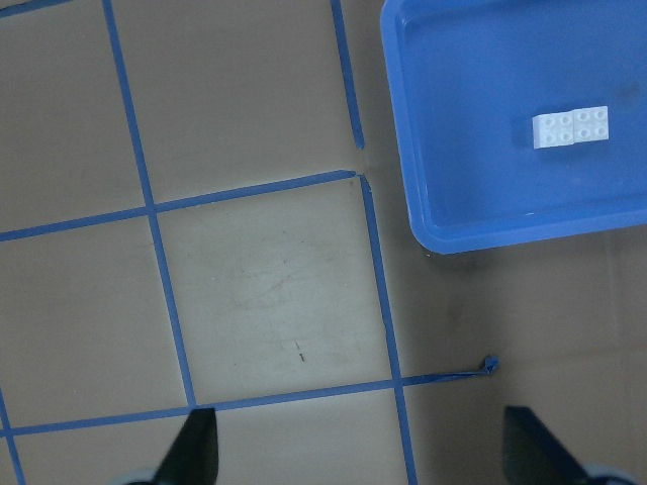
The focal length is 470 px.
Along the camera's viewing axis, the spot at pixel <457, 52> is 18.8 in out.
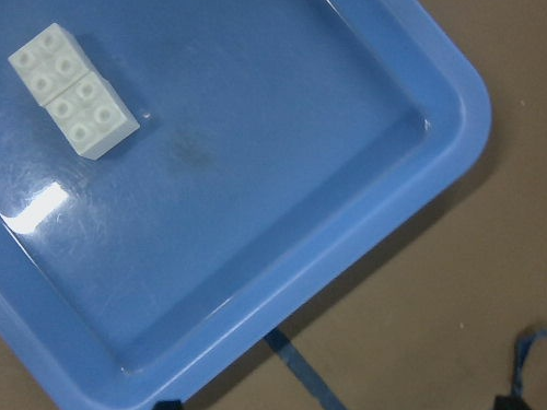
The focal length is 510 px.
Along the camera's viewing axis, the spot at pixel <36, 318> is 10.7 in out.
